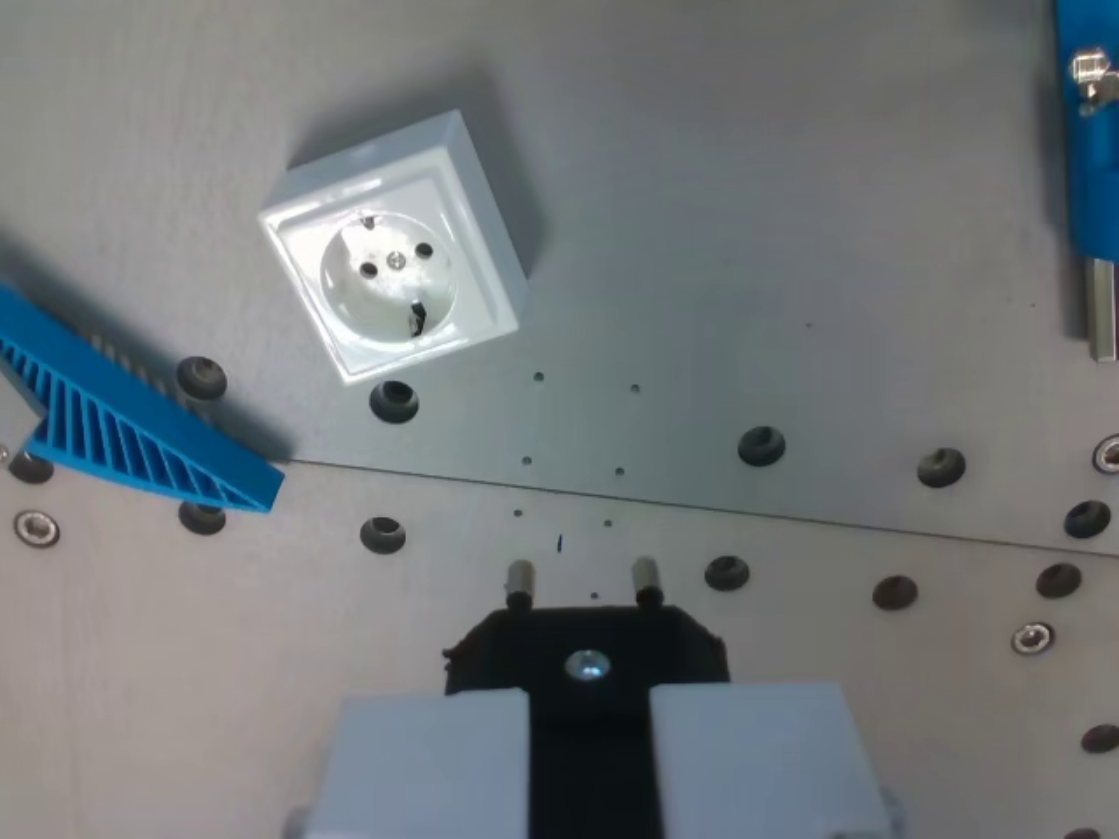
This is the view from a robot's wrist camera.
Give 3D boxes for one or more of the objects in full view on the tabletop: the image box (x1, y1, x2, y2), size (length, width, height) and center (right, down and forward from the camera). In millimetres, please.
white power socket: [259, 112, 528, 383], [62, 62, 52], [-49, -58, 339] mm

